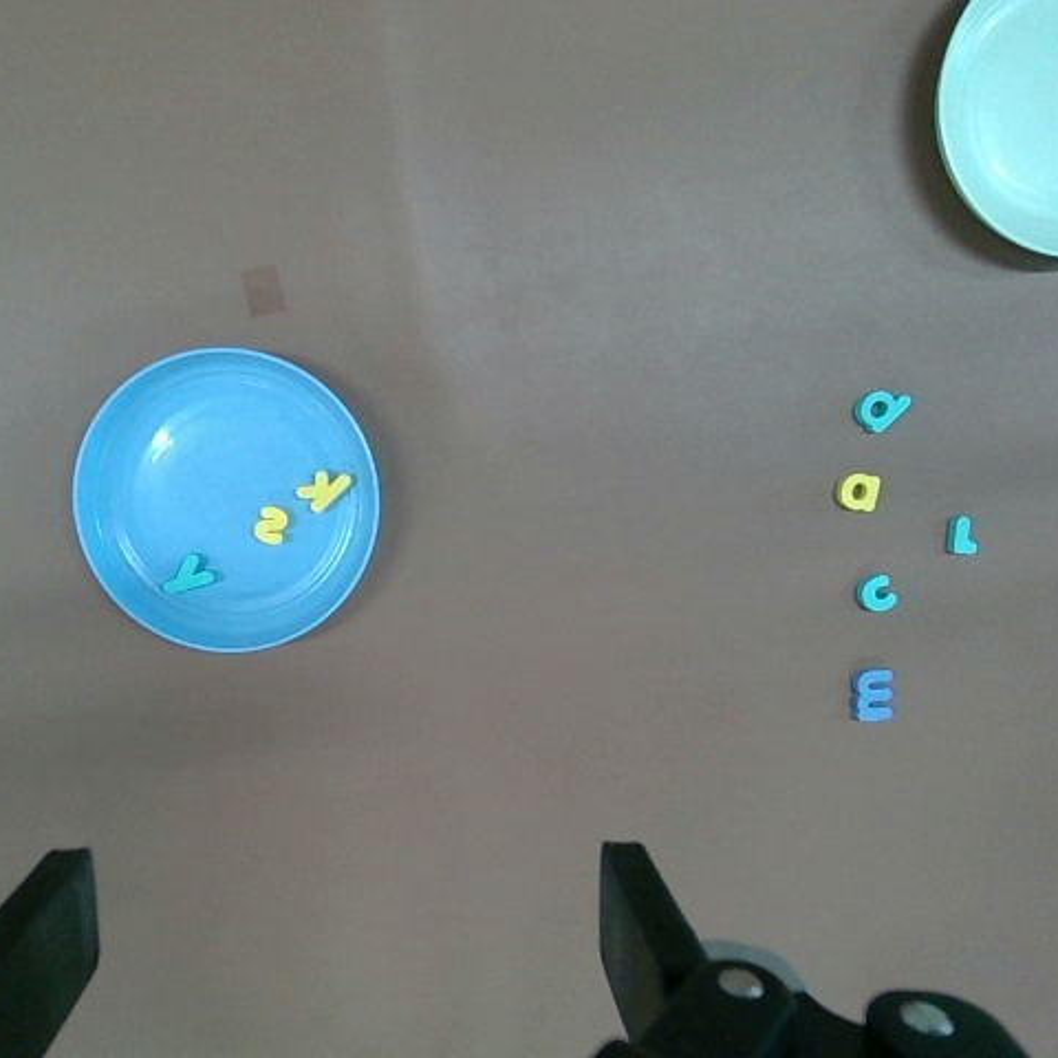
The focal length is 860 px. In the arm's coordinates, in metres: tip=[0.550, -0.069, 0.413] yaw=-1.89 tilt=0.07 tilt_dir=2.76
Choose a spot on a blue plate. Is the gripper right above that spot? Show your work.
Blue plate: at (137, 554)
Spot straight below the gripper: (393, 531)
Gap right in the image ≈ -0.172 m
Gap up in the image ≈ -0.012 m
Image right, in the arm's axes = (cos(yaw), sin(yaw)) = (cos(-1.89), sin(-1.89)) = (-0.314, -0.949)
Image up, in the arm's axes = (-sin(yaw), cos(yaw)) = (0.949, -0.314)
Move = gap right × image right + gap up × image up = -0.172 × (-0.314, -0.949) + (-0.012) × (0.949, -0.314) = (0.043, 0.167) m
Target = tip + move = (0.550, -0.069) + (0.043, 0.167) = (0.593, 0.098) m
Length of the move = √(0.043² + 0.167²) = 0.172 m
Lined up (within 0.02 m)? 0.172 ≥ 0.02, so no
